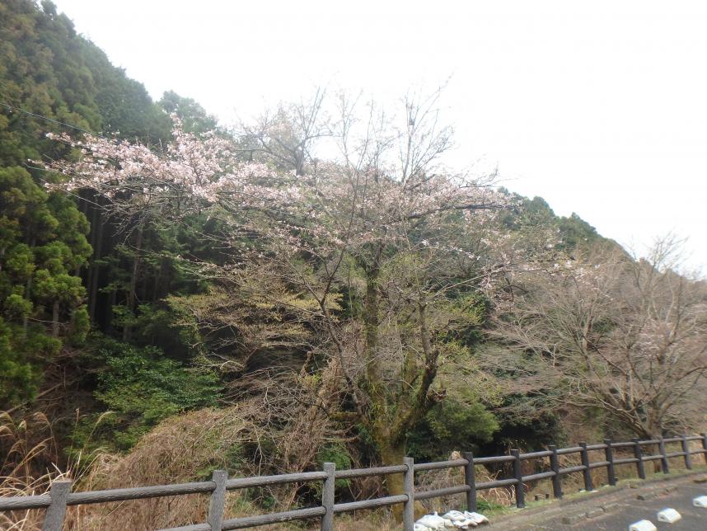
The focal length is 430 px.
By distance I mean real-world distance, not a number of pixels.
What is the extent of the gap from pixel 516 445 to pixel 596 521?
376 inches

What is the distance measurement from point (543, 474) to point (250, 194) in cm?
688

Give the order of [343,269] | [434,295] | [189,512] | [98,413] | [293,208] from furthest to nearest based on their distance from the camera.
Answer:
[98,413]
[343,269]
[293,208]
[434,295]
[189,512]

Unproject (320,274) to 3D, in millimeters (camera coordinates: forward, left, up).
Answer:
(9469, 729, -189)

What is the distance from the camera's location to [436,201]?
8.13m

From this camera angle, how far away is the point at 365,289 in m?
9.47

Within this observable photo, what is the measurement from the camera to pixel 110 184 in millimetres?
7680

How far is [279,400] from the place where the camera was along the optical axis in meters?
8.30

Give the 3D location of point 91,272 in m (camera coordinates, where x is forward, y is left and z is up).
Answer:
(16.06, 9.72, -0.26)

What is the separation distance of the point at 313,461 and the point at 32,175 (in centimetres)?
1006

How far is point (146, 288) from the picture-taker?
16.8 meters

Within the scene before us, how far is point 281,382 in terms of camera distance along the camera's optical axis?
10.1 meters

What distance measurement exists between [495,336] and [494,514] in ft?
29.3

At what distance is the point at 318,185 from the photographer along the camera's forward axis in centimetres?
855

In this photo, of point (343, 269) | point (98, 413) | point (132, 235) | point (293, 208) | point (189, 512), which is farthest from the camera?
point (132, 235)

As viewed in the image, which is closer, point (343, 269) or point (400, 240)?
point (400, 240)

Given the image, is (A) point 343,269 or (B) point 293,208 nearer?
(B) point 293,208

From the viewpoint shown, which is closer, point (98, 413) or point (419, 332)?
point (419, 332)

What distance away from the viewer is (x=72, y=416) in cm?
1189

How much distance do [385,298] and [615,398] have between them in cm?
813

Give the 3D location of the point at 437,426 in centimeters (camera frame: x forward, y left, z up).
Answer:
(1289, -249, -479)

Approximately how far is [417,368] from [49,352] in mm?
9347

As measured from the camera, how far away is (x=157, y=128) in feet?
51.7
